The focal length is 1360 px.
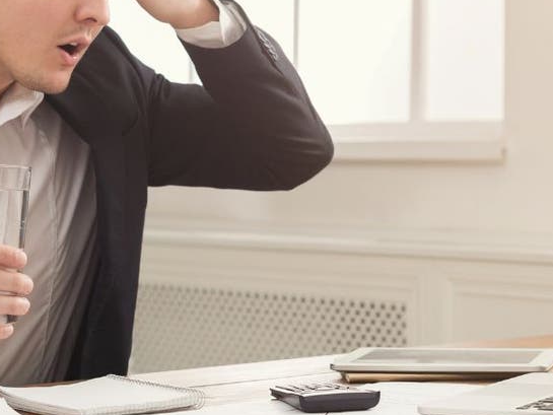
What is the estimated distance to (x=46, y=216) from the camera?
81.3 inches

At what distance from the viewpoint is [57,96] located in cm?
203

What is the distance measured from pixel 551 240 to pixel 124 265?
55.8 inches

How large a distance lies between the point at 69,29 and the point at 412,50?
1906mm

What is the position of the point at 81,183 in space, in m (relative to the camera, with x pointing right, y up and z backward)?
(-0.30, 0.04, -2.12)

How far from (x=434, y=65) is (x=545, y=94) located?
20.1 inches

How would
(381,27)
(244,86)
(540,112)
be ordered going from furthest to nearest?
(381,27) > (540,112) > (244,86)

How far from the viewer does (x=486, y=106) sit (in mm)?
3542

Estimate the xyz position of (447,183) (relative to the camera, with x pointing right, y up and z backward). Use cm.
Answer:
(42, 6, -339)

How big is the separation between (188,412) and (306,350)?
211cm

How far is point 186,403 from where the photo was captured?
1.57 meters

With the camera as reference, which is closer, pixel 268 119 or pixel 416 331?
pixel 268 119

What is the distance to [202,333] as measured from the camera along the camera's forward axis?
12.8ft

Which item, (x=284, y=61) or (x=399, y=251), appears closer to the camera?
(x=284, y=61)

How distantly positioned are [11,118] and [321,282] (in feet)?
5.59

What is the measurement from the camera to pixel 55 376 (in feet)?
6.71

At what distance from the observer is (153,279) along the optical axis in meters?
4.01

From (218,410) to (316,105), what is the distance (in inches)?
98.2

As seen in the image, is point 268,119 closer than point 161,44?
Yes

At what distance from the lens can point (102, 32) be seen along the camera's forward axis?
224cm

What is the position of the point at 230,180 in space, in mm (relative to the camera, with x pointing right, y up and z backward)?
(-78, 47, -2333)

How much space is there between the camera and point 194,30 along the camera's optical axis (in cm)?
202

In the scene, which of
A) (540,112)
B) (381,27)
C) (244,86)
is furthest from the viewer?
(381,27)
